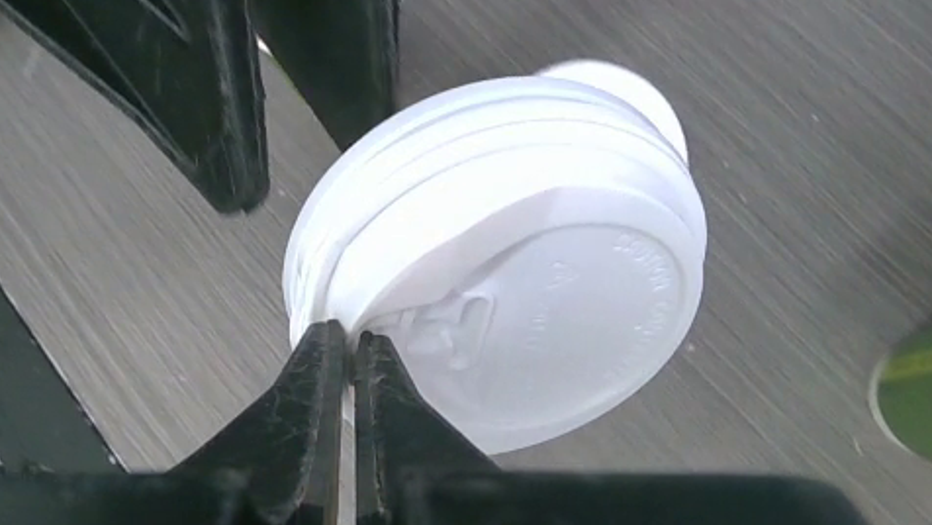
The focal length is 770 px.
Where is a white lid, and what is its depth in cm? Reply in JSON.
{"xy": [510, 230], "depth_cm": 13.5}
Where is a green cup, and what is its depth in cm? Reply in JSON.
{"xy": [929, 402], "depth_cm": 33.5}
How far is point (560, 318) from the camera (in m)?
0.153
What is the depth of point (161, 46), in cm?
15.6
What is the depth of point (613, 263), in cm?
14.7
